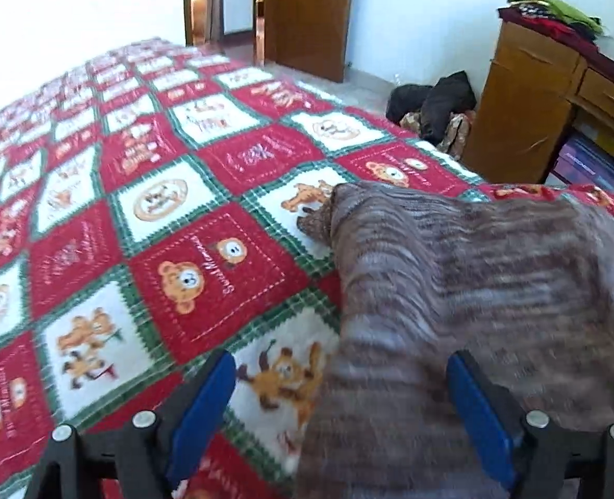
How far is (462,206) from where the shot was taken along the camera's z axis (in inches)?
7.20

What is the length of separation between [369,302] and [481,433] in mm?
63

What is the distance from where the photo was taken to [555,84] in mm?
670

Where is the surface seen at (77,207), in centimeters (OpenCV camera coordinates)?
(-22.2, -4.3, 24.7)

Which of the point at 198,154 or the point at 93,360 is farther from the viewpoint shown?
the point at 198,154

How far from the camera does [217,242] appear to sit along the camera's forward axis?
0.211 m

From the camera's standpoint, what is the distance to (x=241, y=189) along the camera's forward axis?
248 mm

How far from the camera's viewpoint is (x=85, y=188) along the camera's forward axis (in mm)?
267

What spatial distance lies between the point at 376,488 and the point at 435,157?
29.8 cm

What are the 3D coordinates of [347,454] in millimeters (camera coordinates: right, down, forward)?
(11, 63, 83)

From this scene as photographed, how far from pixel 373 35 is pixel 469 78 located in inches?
27.99

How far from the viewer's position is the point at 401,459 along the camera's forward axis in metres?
0.080

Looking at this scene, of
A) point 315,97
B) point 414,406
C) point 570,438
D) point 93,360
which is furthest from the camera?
point 315,97

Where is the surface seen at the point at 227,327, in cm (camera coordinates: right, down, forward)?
(-4.5, 4.3, 17.0)

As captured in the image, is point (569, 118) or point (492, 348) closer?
point (492, 348)

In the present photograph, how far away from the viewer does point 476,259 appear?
0.504 feet

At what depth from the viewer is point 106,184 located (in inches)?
10.52

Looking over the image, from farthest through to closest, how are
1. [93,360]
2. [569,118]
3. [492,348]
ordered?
1. [569,118]
2. [93,360]
3. [492,348]

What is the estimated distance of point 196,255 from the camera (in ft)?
0.671

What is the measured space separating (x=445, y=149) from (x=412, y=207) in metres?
1.169

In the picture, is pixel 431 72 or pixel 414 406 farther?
pixel 431 72

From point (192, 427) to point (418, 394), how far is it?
0.242ft
